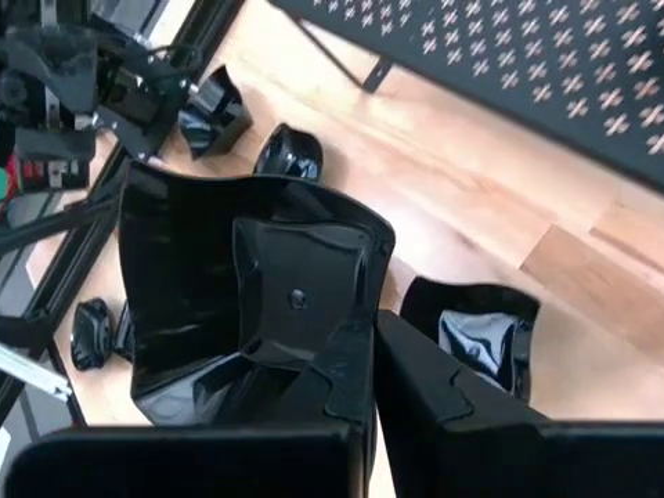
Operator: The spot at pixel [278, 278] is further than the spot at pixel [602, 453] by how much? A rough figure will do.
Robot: Looks like 96 mm.
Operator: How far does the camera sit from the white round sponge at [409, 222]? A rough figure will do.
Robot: I don't see a white round sponge.
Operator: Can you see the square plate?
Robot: yes
